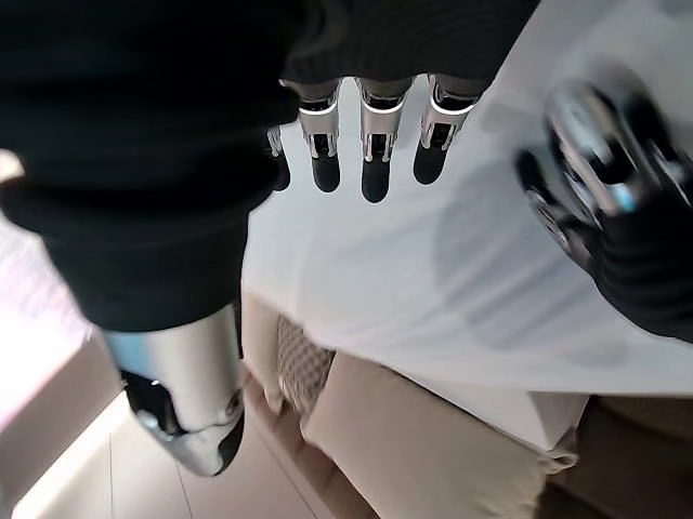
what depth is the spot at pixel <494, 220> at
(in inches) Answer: 11.0 inches
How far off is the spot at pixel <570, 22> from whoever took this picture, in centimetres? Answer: 18.3 centimetres
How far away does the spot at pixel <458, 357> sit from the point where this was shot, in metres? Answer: 0.395 metres
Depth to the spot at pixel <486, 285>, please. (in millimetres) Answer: 317 millimetres
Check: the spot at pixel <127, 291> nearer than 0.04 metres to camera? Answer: No
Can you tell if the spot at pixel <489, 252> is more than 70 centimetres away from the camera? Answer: No
